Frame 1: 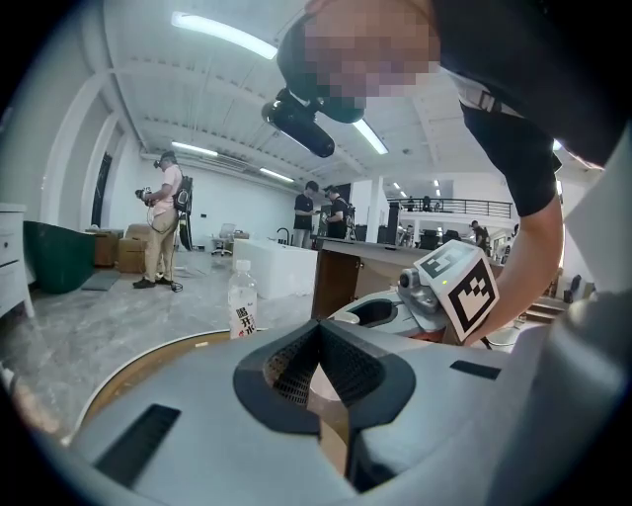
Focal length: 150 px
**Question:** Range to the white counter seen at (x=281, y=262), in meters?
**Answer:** Around 1.73 metres.

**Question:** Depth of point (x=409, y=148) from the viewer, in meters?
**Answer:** Around 2.63 metres.

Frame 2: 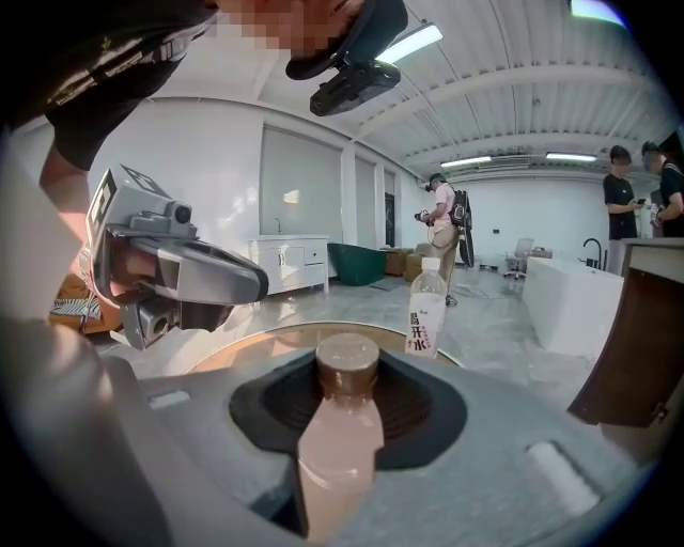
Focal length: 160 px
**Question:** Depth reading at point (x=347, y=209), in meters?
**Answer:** Around 3.14 metres.

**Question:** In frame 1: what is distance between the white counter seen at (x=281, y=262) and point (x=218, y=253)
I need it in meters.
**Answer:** Around 3.27 metres.

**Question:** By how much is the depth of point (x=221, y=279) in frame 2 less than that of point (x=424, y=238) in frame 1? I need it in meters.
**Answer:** 3.68 metres.

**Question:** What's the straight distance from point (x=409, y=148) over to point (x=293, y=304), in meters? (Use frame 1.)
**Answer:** Around 3.83 metres.

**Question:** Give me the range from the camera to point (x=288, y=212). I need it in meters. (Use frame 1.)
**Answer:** Around 6.03 metres.

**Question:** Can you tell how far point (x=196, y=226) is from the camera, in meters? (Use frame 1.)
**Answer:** Around 4.02 metres.

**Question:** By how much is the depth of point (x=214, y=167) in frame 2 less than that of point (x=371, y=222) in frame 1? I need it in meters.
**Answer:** 2.46 metres.

